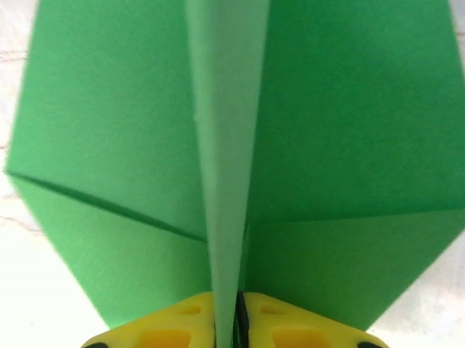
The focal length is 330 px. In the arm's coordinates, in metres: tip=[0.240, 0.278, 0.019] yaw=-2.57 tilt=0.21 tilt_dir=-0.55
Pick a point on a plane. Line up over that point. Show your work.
Plane: pixel (346, 135)
Spot straight below the gripper: (230, 308)
Error right in the image ≈ 0.028 m
Error up in the image ≈ 0.050 m
Image right, in the arm's axes = (cos(yaw), sin(yaw)) = (cos(-2.57), sin(-2.57)) = (-0.841, -0.541)
Image up, in the arm's axes = (-sin(yaw), cos(yaw)) = (0.541, -0.841)
Move = error right · image right + error up · image up = 0.028 · (-0.841, -0.541) + 0.050 · (0.541, -0.841) = (0.004, -0.057) m
Goal = tip + move = (0.240, 0.278) + (0.004, -0.057) = (0.244, 0.221) m
Length of the move = √(0.004² + (-0.057)²) = 0.057 m
Already lined up (within 0.02 m)? 0.057 ≥ 0.02, so no
